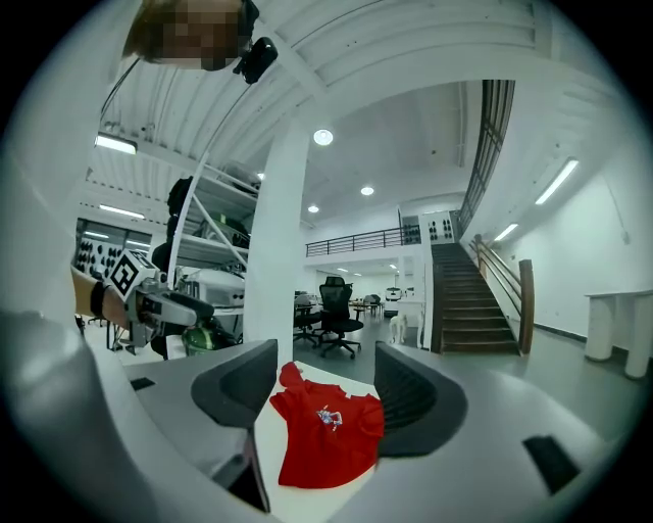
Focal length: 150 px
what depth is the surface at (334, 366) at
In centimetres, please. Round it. 169 centimetres
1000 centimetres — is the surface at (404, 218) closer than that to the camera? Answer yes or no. yes
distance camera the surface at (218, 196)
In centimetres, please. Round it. 100 centimetres
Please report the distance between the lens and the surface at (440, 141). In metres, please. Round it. 3.63 metres
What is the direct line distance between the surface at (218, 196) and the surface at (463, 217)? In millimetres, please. 6413 millimetres
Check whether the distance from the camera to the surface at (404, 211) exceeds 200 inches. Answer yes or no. yes
